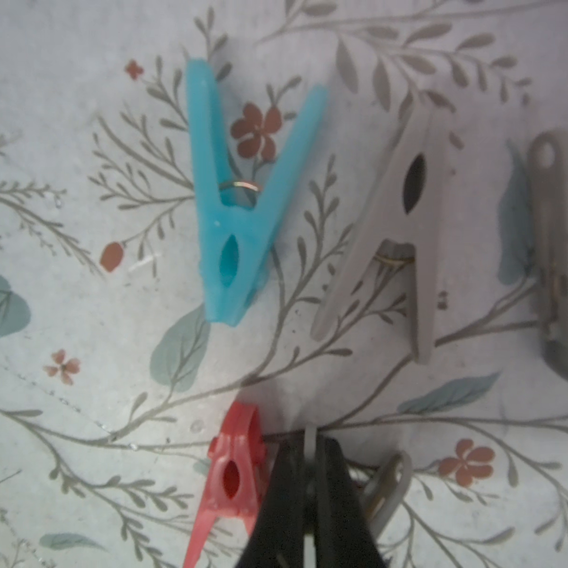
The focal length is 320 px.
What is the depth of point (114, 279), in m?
0.090
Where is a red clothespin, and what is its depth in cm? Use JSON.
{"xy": [232, 477], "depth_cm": 8.8}
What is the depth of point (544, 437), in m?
0.093
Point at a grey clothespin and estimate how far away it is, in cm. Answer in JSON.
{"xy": [388, 483], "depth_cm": 9.7}
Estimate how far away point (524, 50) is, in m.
0.072
